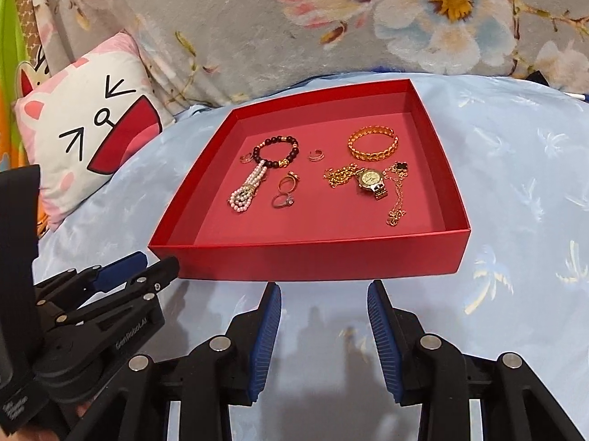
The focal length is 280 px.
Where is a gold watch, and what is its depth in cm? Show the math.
Pixel: (371, 180)
Edge pixels: (367, 168), (375, 199)
Size in pixels = √((375 - 367)² + (199 - 168)²) = 32 px
True size ≈ 3.0 cm
Distance = focal length × true size / size in pixels = 280 × 3.0 / 32 = 26.2 cm
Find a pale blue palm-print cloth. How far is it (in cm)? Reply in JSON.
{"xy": [556, 257], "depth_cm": 16.7}
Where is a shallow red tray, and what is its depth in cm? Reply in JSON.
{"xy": [340, 228], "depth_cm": 23.7}
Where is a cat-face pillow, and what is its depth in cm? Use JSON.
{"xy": [107, 112], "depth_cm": 39.8}
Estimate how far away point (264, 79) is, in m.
0.479
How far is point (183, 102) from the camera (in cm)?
55.5
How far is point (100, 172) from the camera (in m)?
0.418
